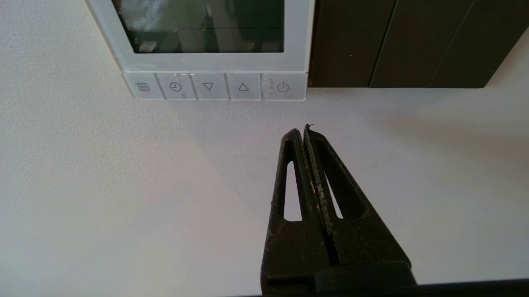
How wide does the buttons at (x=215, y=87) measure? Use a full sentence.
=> The buttons at (x=215, y=87) measures 15 millimeters across.
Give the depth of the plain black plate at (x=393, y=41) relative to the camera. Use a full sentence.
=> The camera sees the plain black plate at (x=393, y=41) at a depth of 110 millimeters.
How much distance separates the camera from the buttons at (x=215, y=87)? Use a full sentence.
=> The distance between the lens and the buttons at (x=215, y=87) is 123 millimeters.
